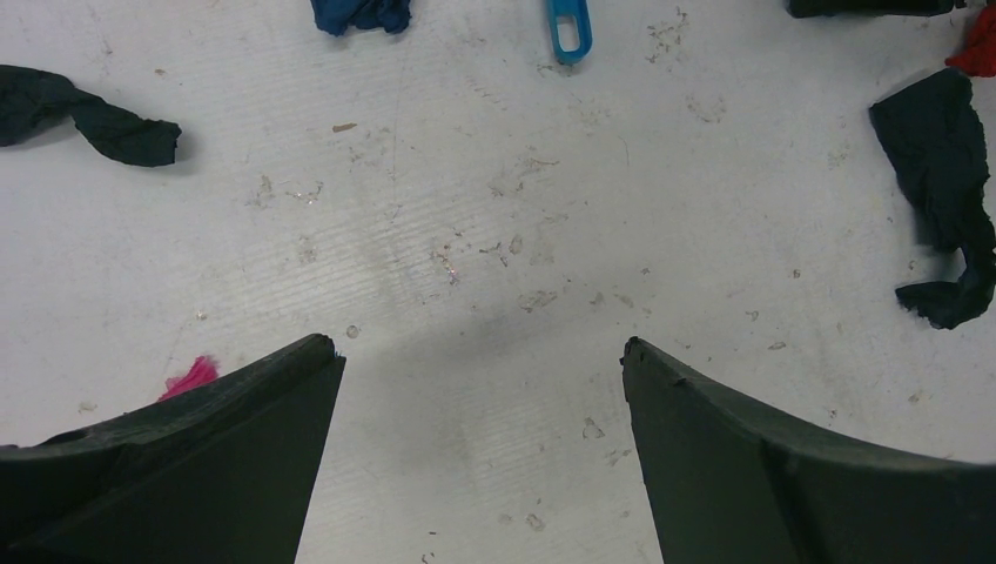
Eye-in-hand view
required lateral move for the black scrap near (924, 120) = right
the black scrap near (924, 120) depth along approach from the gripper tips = 186 mm
